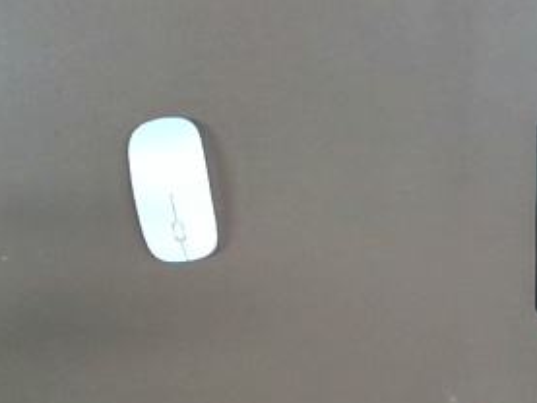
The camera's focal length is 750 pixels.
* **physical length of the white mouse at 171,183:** 11.2 cm
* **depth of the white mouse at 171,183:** 58.0 cm
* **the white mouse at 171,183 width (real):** 5.9 cm
